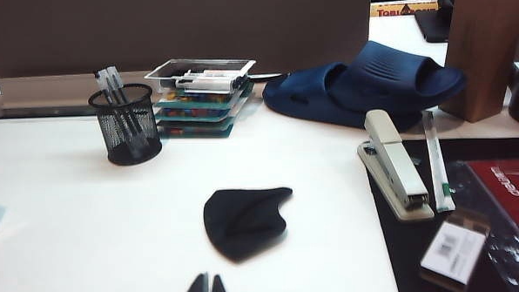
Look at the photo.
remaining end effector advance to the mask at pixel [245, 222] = 10.3 inches
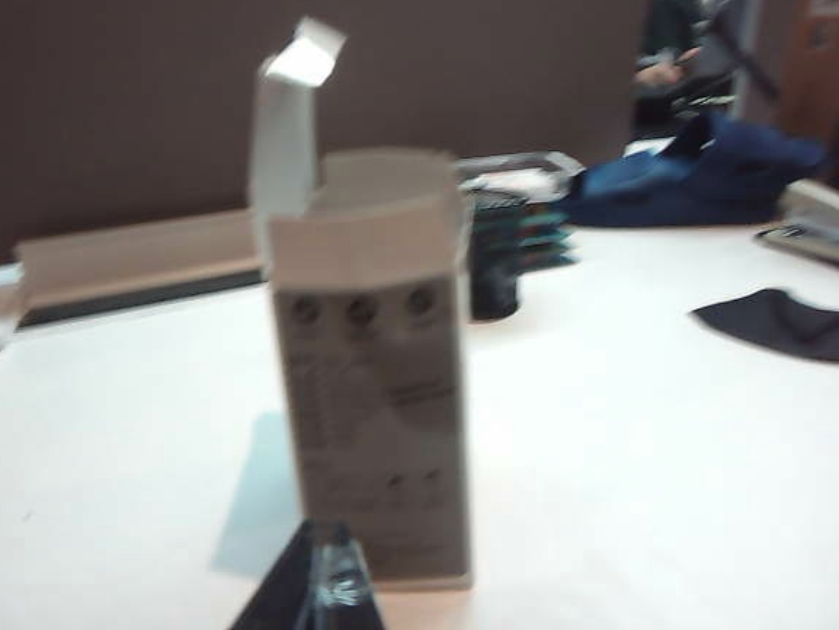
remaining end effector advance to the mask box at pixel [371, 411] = 6.0 inches
